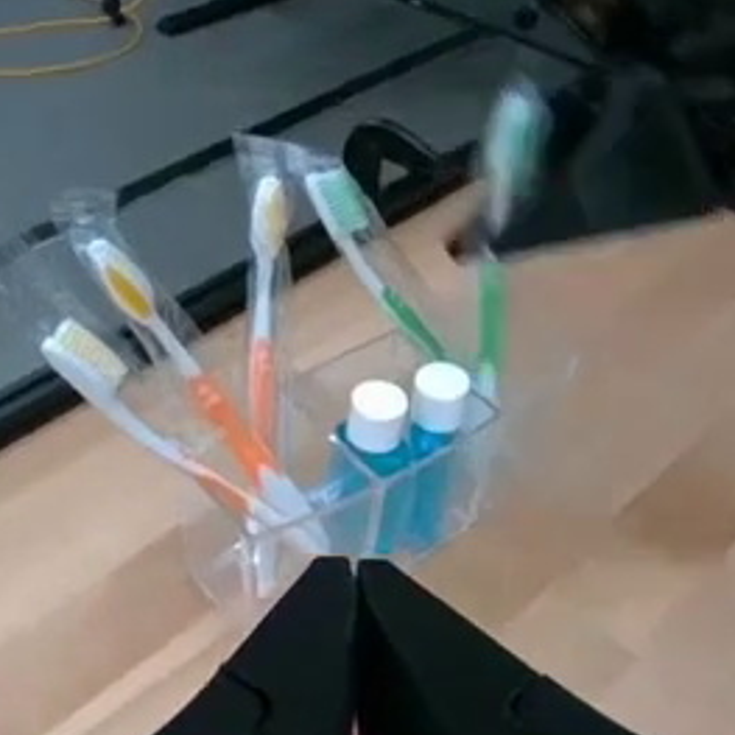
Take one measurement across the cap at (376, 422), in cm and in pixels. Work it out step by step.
Real span ≈ 2.9 cm
Edge pixels: (373, 450), (382, 380)
Apparent span = √((382 − 373)² + (450 − 380)²) = 71 px
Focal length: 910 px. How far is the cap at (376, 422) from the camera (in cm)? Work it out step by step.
Depth = focal length × real span / apparent span = 910 × 2.9 / 71 = 37.2 cm
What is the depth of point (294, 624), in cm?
8.5
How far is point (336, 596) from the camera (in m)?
0.092
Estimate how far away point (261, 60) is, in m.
2.749
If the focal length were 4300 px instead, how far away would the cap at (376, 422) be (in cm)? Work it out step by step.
Depth = focal length × real span / apparent span = 4300 × 2.9 / 71 = 175.6 cm
